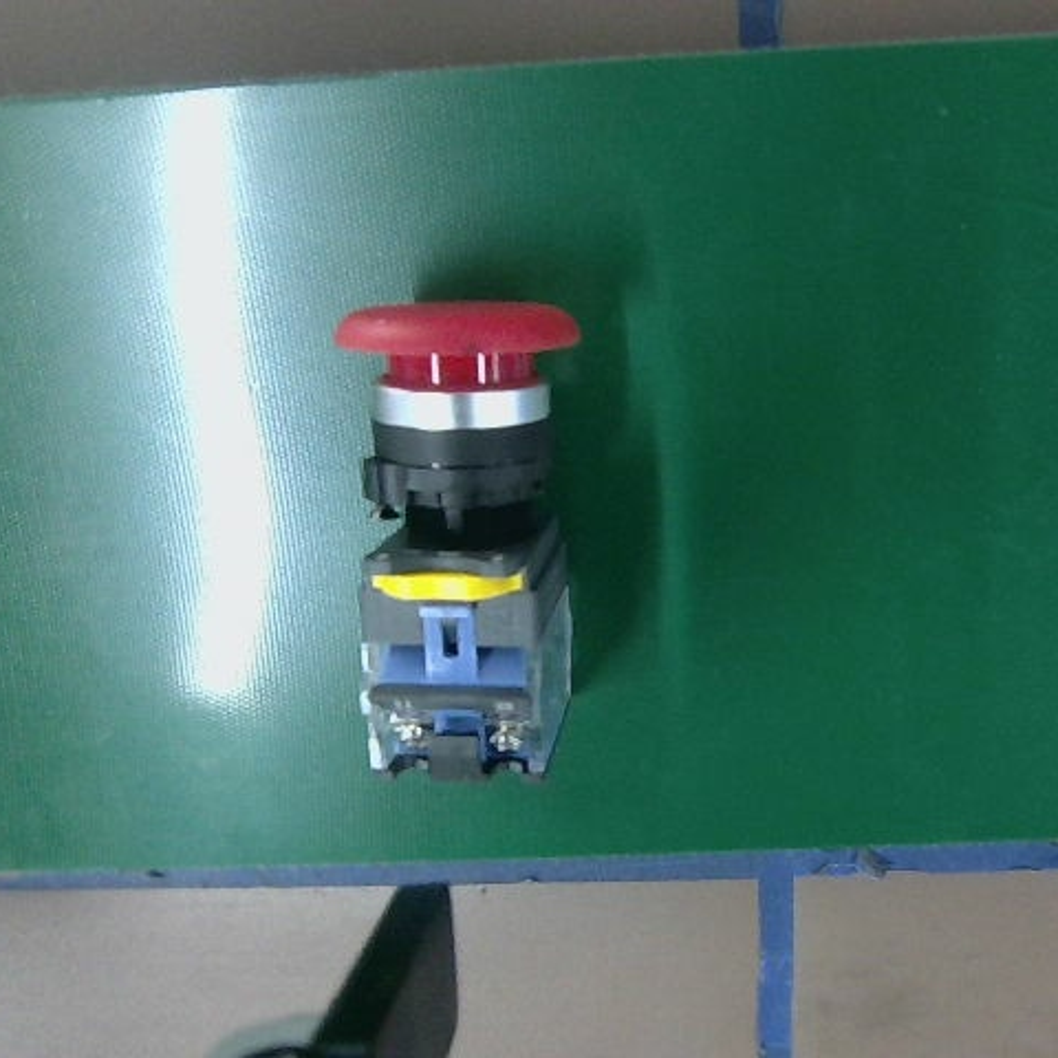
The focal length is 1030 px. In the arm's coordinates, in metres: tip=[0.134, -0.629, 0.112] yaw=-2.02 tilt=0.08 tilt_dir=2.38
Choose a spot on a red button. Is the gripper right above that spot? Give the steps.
Red button: at (459, 563)
Spot straight below the gripper: (748, 781)
Offset right in the picture ~ -0.046 m
Offset up in the picture ~ 0.052 m
Picture right, in the arm's axes = (cos(yaw), sin(yaw)) = (cos(-2.02), sin(-2.02)) = (-0.434, -0.901)
Picture up, in the arm's axes = (-sin(yaw), cos(yaw)) = (0.901, -0.434)
Move = offset right * picture right + offset up * picture up = -0.046 * (-0.434, -0.901) + 0.052 * (0.901, -0.434) = (0.067, 0.019) m
New position = tip + move = (0.134, -0.629) + (0.067, 0.019) = (0.201, -0.610) m
Length of the move = sqrt(0.067**2 + 0.019**2) = 0.070 m
Lined up (within 0.02 m)? 0.070 >= 0.02, so no
